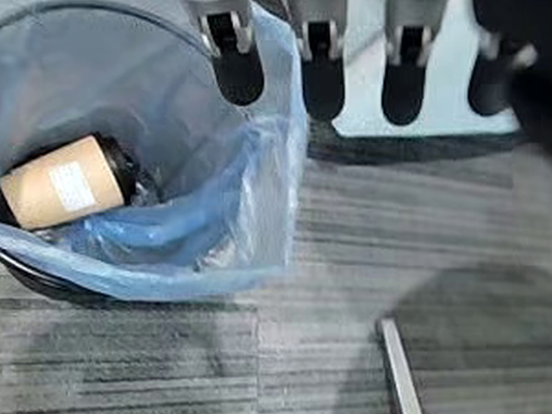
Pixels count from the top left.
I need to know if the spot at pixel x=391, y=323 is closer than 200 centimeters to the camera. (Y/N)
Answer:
Y
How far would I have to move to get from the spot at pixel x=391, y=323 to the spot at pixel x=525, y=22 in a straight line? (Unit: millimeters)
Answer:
Looks like 733 millimeters.
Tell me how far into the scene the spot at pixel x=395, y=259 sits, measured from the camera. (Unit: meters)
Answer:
It's about 0.783 meters away.
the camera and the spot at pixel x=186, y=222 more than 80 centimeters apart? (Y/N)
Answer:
N
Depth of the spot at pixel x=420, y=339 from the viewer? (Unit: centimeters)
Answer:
About 76.9 centimeters from the camera.
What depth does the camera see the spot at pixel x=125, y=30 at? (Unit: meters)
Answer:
The spot at pixel x=125, y=30 sits about 0.499 meters away.
